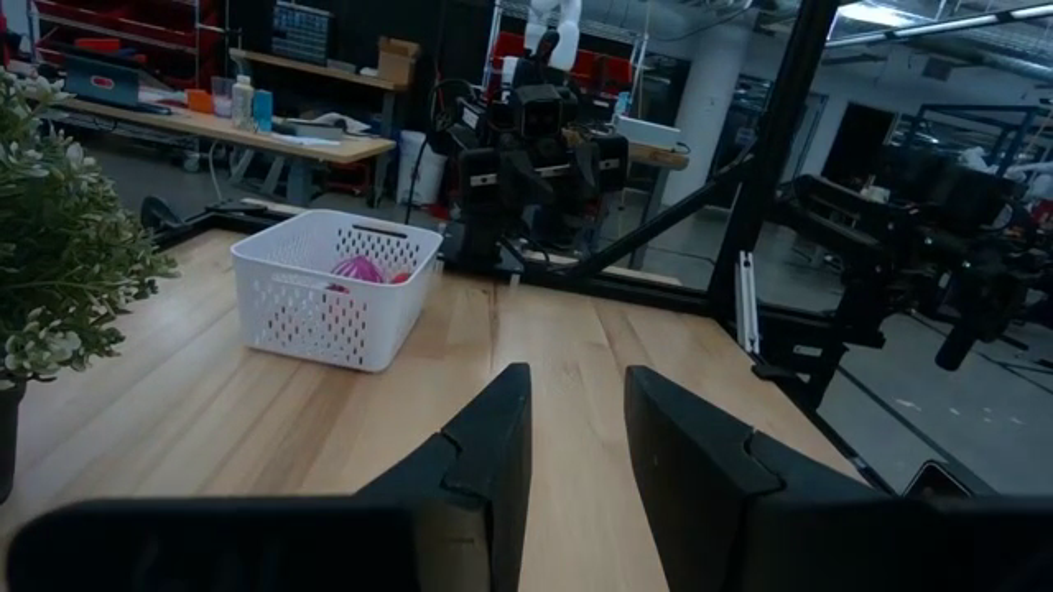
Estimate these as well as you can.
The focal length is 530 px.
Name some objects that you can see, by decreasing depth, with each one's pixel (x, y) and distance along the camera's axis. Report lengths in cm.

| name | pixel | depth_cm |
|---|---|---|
| cardboard box | [397, 58] | 396.0 |
| red object | [198, 99] | 212.5 |
| blue container | [262, 99] | 197.2 |
| clear plastic bottle | [242, 91] | 194.3 |
| red object | [99, 45] | 190.1 |
| laptop | [91, 76] | 180.1 |
| white plastic basket | [290, 301] | 42.9 |
| green potted plant | [73, 260] | 22.6 |

